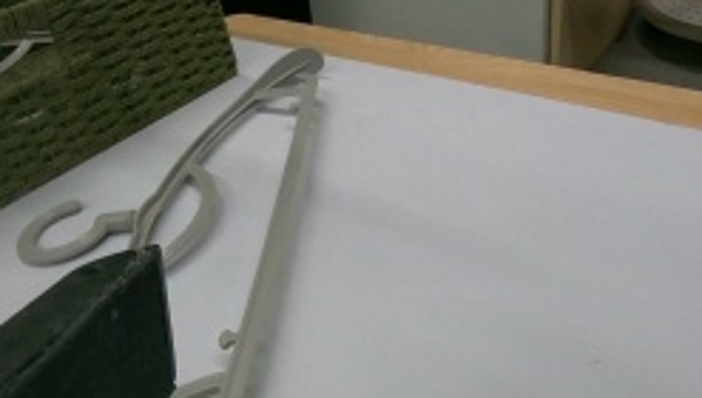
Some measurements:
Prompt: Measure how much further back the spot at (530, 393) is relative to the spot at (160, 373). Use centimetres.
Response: 17.6

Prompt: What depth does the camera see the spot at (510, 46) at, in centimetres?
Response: 161.8

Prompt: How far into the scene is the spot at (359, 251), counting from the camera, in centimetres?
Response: 35.9

